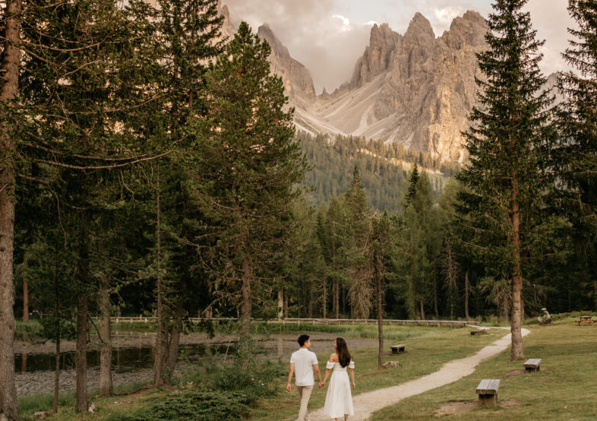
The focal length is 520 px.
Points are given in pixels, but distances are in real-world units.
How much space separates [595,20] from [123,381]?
2771 centimetres

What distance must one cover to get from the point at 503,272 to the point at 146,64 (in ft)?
51.9

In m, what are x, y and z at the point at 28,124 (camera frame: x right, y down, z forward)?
(-5.71, -1.82, 11.16)

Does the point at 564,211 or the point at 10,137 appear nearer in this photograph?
the point at 10,137

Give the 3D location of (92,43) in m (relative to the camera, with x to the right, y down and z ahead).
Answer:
(-4.89, -3.96, 12.47)

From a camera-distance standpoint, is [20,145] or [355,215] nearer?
[20,145]

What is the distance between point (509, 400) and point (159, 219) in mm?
12932

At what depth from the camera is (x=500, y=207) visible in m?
20.4

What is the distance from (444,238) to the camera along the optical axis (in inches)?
2585

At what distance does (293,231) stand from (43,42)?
39.9ft

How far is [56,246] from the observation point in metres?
15.8

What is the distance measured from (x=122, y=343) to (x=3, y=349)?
3579cm

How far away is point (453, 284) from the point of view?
63.3m

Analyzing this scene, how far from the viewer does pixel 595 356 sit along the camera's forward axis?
1981 centimetres

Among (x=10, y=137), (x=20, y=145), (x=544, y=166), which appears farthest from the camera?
(x=544, y=166)

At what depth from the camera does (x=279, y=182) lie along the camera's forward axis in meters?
22.1

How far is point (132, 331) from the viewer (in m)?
56.3

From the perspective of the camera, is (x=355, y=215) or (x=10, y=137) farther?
(x=355, y=215)

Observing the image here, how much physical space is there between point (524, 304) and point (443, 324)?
44.0 ft

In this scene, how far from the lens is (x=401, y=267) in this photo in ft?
210

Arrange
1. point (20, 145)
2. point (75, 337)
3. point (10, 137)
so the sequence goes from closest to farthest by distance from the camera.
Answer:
point (10, 137) < point (20, 145) < point (75, 337)

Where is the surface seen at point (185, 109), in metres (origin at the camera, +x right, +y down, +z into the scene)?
(-4.82, -4.31, 22.35)

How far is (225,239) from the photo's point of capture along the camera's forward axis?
20.8 metres
